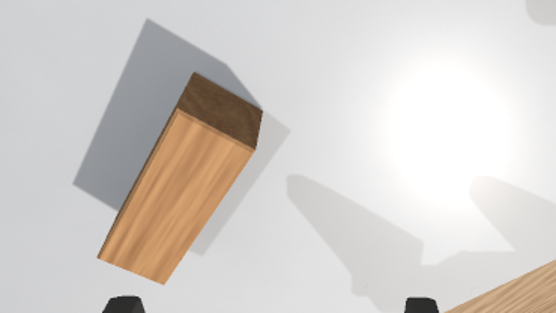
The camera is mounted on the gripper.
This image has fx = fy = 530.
* **the block at (182, 179) offset from the fingertips along pointing direction:** 5.9 cm
* **the surface at (547, 110) along-axis offset from the fingertips:** 8.7 cm
